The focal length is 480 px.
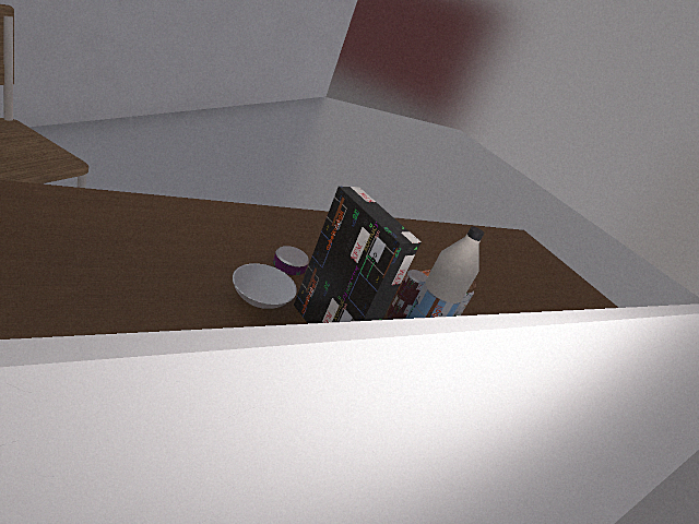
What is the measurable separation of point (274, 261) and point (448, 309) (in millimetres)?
432

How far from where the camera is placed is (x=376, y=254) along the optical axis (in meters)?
0.859

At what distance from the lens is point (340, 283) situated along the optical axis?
0.943 meters

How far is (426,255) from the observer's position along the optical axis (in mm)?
1524

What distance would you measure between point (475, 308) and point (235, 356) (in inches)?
44.34

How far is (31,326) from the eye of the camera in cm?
78.4

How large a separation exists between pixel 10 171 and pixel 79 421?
5.086ft

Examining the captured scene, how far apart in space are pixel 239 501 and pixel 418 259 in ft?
3.661

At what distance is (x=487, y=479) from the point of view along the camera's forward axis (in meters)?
0.733

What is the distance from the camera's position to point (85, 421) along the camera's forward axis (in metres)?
0.295

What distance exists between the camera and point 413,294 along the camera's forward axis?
1103 mm

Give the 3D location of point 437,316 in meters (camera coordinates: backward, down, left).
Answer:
(-1.029, 0.116, -0.188)

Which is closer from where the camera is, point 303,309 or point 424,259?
point 303,309

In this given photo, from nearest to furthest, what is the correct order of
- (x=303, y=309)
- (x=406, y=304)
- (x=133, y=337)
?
(x=133, y=337), (x=303, y=309), (x=406, y=304)

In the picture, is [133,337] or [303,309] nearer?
[133,337]

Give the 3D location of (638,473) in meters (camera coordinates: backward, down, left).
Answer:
(-1.298, 0.571, -0.780)

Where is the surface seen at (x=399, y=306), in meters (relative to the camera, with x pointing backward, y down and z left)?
(-1.128, 0.104, -0.117)

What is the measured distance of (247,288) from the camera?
1058 millimetres

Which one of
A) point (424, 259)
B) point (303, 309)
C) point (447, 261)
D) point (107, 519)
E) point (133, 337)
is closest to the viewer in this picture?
point (133, 337)

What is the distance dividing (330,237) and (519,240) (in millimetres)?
1226

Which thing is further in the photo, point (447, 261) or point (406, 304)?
point (406, 304)

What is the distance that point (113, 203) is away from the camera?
45.45 inches

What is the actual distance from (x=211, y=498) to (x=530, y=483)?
0.654 metres
